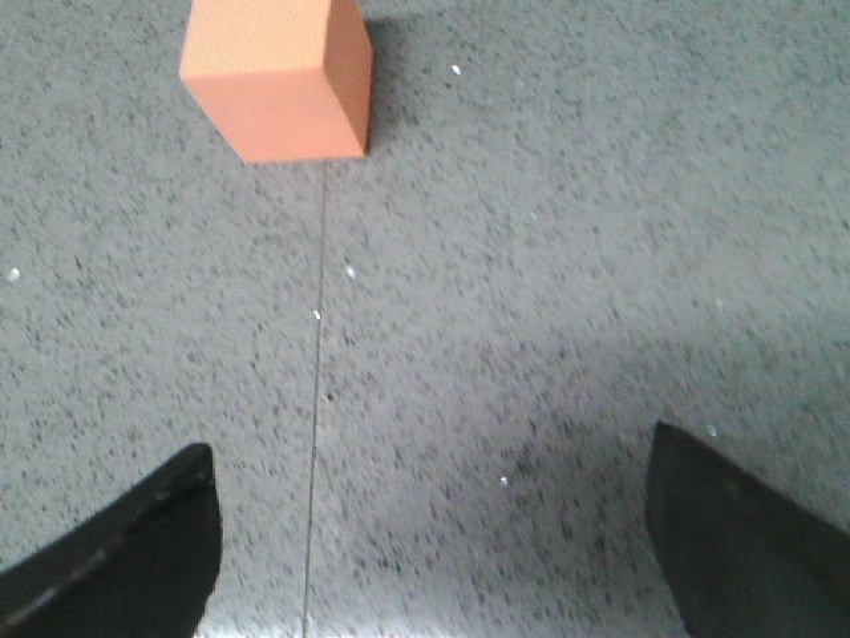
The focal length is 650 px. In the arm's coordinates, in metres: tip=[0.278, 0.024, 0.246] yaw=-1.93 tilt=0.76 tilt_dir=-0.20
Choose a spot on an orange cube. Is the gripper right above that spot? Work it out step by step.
Orange cube: at (275, 69)
Going straight down, the gripper lands at: (494, 530)
Error right in the picture ~ -0.071 m
Error up in the picture ~ 0.168 m
Picture right, in the arm's axes = (cos(yaw), sin(yaw)) = (cos(-1.93), sin(-1.93)) = (-0.352, -0.936)
Picture up, in the arm's axes = (-sin(yaw), cos(yaw)) = (0.936, -0.352)
Move = error right * picture right + error up * picture up = -0.071 * (-0.352, -0.936) + 0.168 * (0.936, -0.352) = (0.182, 0.007) m
New position = tip + move = (0.278, 0.024) + (0.182, 0.007) = (0.460, 0.031) m
Distance to move = sqrt(0.182**2 + 0.007**2) = 0.182 m
Lined up (within 0.02 m)? 0.182 >= 0.02, so no
